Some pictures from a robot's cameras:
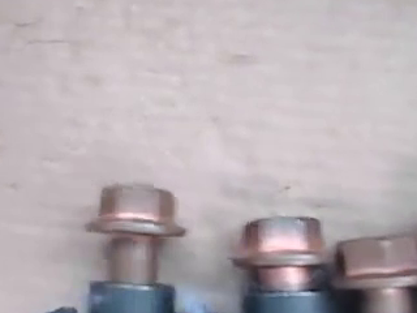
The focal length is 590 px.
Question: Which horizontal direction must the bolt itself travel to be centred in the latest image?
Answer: Left.

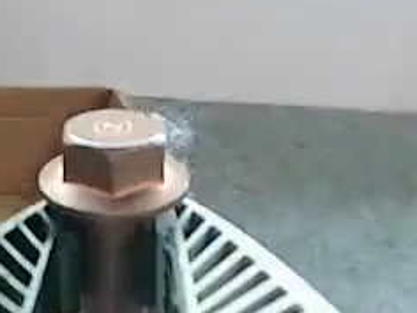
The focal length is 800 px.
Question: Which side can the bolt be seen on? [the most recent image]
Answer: Left.

